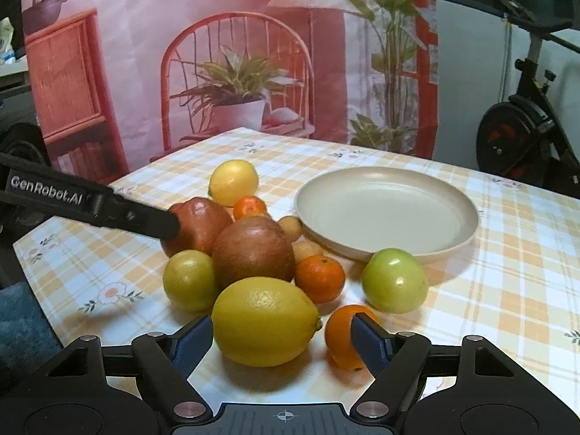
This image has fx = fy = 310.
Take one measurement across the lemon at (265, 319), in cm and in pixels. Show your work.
True size ≈ 5.3 cm
Edges: (259, 277), (273, 365)
Apparent size = √((273 - 259)² + (365 - 277)²) = 89 px
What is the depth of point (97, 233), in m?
0.359
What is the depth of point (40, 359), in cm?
19.3
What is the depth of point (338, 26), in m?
0.705
